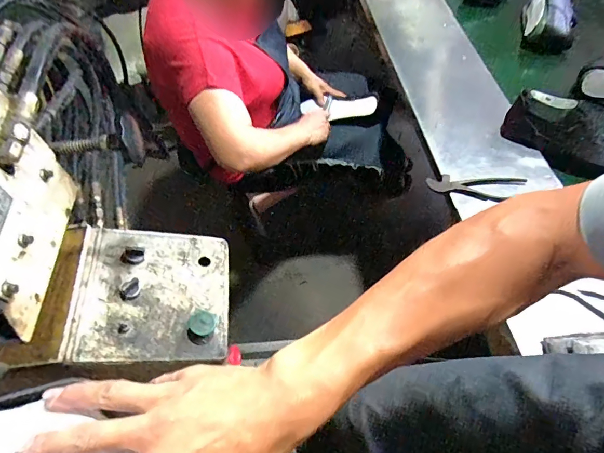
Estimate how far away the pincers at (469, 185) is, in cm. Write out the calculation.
Edges: (425, 180), (524, 184)
Real span ≈ 20.6 cm
Span in the image = √((524 - 425)² + (184 - 180)²) = 99 px
Focal length ≈ 400 px
Distance from the camera = focal length · real span / span in the image = 400 · 20.6 / 99 = 83.2 cm
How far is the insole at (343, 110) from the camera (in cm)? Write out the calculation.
Edges: (301, 112), (378, 102)
Real span ≈ 22.3 cm
Span in the image = √((378 - 301)² + (112 - 102)²) = 78 px
Distance from the camera = focal length · real span / span in the image = 400 · 22.3 / 78 = 114.4 cm
